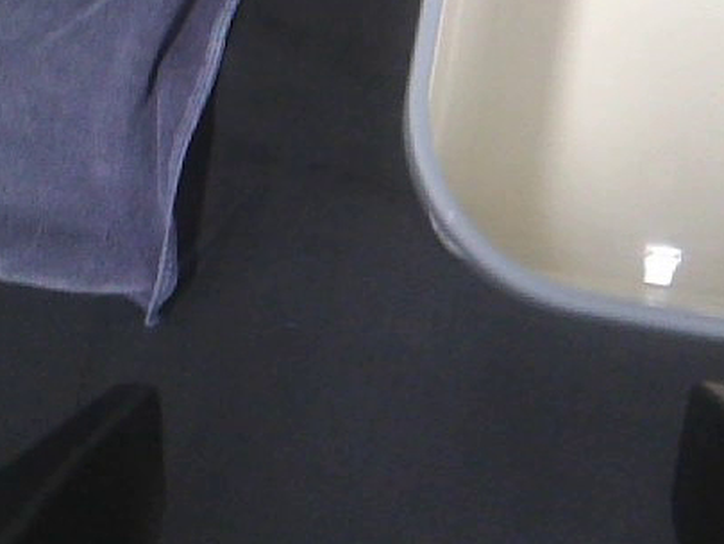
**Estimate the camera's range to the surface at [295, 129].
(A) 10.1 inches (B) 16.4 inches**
(B)

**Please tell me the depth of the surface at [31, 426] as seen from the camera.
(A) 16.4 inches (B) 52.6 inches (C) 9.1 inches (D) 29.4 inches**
(A)

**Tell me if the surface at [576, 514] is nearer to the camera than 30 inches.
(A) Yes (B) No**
(A)

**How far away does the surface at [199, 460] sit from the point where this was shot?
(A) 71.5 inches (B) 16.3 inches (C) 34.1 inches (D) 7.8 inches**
(B)

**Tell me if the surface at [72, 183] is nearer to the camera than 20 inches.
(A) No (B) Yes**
(B)

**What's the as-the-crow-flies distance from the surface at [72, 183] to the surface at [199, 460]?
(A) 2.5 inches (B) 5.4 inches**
(B)

